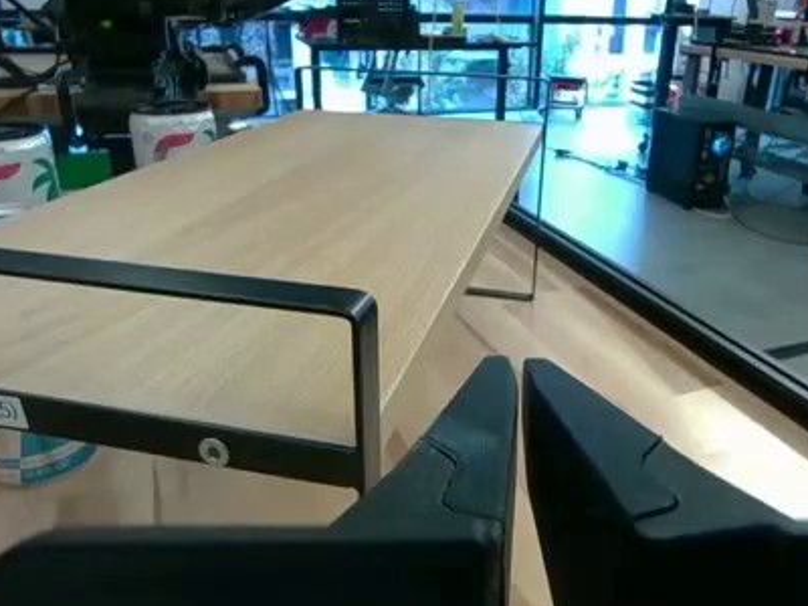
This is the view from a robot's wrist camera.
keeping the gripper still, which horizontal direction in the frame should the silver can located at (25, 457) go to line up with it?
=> right
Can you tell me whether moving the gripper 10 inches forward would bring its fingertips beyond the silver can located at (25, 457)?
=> Yep.
